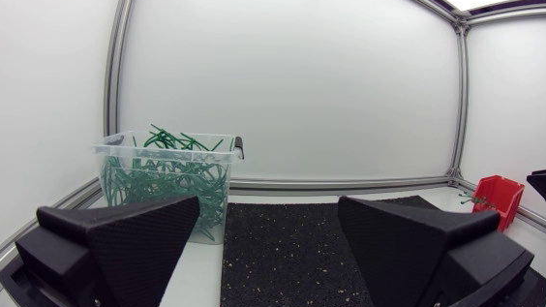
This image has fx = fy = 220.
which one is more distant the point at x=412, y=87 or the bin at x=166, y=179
point at x=412, y=87
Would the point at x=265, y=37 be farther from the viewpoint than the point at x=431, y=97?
no
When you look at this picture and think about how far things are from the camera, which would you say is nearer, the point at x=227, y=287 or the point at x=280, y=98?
point at x=227, y=287
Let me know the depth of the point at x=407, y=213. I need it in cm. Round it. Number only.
6
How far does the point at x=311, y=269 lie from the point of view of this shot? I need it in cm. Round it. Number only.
30
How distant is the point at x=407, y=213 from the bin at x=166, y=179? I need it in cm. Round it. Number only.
33
